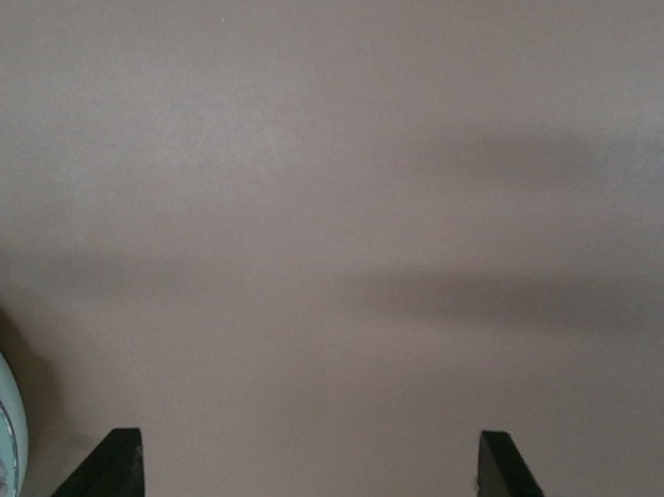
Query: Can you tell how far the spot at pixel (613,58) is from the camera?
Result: The depth is 353 mm.
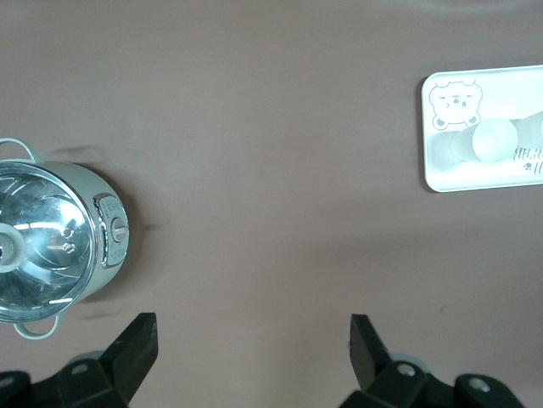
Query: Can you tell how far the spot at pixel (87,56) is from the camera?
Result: The depth is 592 mm.
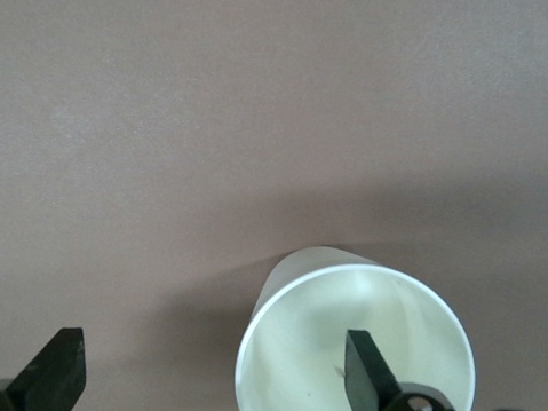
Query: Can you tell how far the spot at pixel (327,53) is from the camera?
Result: The depth is 216 mm.
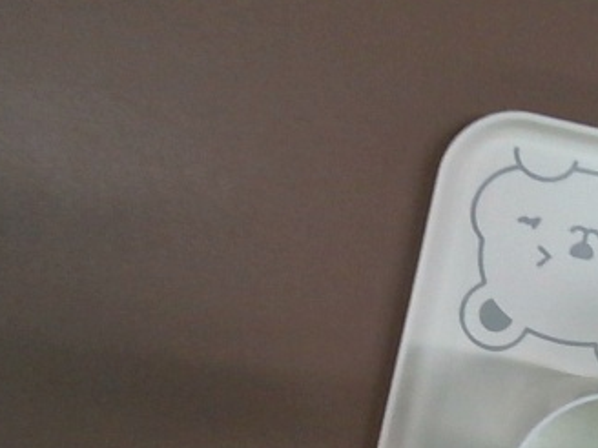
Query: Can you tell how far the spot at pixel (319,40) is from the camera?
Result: The depth is 324 mm.
